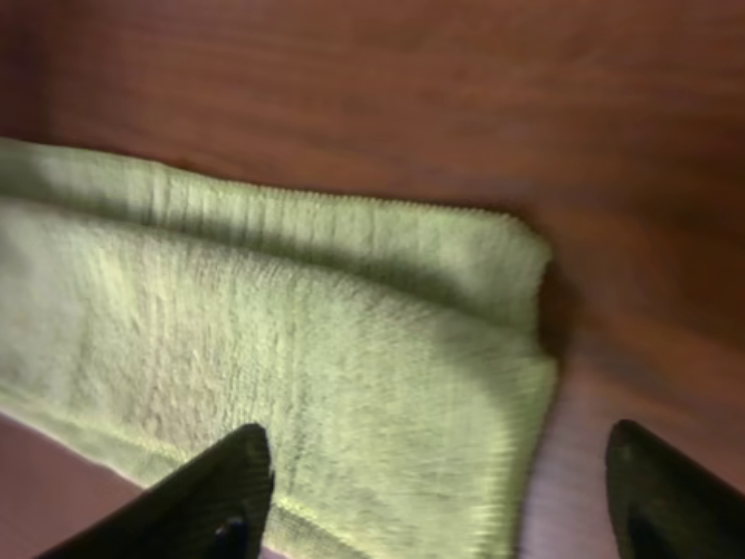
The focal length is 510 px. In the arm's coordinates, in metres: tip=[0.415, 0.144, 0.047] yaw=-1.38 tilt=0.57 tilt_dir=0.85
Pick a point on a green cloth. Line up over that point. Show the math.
Green cloth: at (190, 305)
Where the gripper would land: (495, 404)
Gap right in the image ≈ -0.117 m
Gap up in the image ≈ 0.026 m
Image right, in the arm's axes = (cos(yaw), sin(yaw)) = (cos(-1.38), sin(-1.38)) = (0.190, -0.982)
Image up, in the arm's axes = (-sin(yaw), cos(yaw)) = (0.982, 0.190)
Move = gap right × image right + gap up × image up = -0.117 × (0.190, -0.982) + 0.026 × (0.982, 0.190) = (0.003, 0.120) m
Goal = tip + move = (0.415, 0.144) + (0.003, 0.120) = (0.418, 0.264) m
Length of the move = √(0.003² + 0.120²) = 0.120 m
Lined up before moving (within 0.02 m)? 0.120 ≥ 0.02, so no
